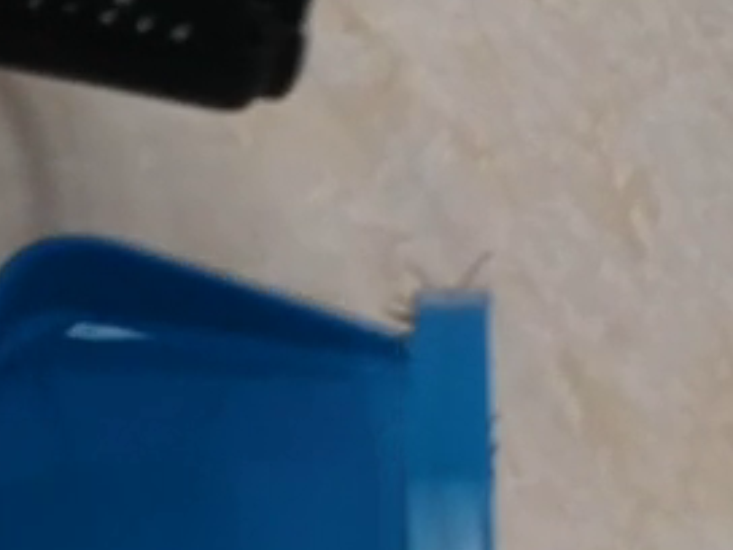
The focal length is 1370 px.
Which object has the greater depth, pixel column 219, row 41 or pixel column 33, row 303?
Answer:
Pixel column 33, row 303.
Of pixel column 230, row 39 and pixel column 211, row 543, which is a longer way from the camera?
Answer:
Pixel column 211, row 543.
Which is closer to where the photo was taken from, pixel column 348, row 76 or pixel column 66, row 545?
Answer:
Pixel column 66, row 545.
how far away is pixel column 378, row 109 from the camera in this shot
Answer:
41.9 centimetres.
